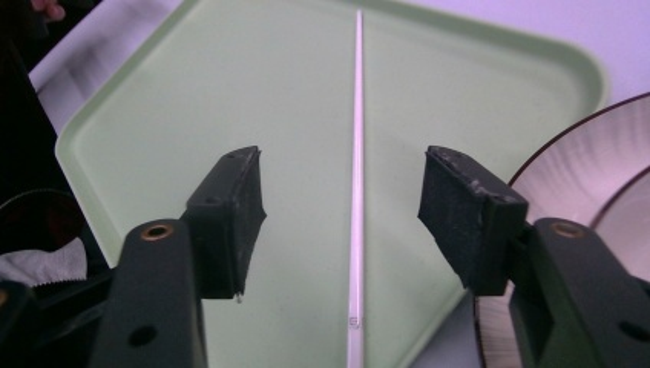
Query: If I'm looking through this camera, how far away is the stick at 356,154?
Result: 20 centimetres
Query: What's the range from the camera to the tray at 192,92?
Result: 29 centimetres
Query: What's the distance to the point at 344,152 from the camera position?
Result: 20 centimetres
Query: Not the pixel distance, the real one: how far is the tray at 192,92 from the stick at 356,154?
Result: 18 centimetres
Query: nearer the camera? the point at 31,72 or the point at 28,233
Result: the point at 28,233
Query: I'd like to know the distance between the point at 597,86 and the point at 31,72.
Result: 64 centimetres
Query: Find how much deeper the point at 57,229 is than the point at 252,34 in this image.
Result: 12 centimetres
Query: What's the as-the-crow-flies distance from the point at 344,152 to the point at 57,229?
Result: 41 centimetres
